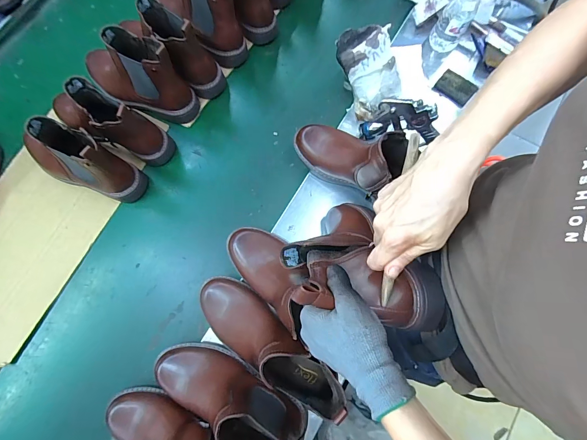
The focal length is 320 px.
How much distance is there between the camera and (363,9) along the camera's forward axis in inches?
29.12

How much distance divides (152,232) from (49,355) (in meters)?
0.276

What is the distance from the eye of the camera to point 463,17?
56.7 cm

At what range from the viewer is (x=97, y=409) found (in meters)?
0.532

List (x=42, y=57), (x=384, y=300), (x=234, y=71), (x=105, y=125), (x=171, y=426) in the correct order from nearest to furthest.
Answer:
(x=384, y=300), (x=171, y=426), (x=105, y=125), (x=234, y=71), (x=42, y=57)

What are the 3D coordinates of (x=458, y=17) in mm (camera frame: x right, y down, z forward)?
(298, -367, 571)

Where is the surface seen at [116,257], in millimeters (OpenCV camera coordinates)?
(-333, 71, 592)

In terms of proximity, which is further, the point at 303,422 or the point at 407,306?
the point at 303,422

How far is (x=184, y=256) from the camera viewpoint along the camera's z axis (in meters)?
0.587

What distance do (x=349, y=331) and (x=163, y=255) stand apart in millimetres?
431

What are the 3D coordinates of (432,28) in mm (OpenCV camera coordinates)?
(289, -401, 658)

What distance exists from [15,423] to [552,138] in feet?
2.734

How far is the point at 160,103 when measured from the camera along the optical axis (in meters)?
0.599

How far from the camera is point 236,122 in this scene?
65.5cm

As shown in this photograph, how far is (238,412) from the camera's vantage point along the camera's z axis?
0.370m

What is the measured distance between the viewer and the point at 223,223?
60.4cm

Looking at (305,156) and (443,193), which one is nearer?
(443,193)

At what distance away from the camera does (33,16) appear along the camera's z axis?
72.8cm

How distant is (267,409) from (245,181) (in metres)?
0.393

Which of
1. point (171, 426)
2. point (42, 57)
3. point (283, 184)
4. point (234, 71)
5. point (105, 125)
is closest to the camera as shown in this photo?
point (171, 426)

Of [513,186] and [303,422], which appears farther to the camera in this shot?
[303,422]

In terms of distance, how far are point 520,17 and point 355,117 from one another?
44.2cm

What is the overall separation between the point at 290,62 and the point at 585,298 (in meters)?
0.682
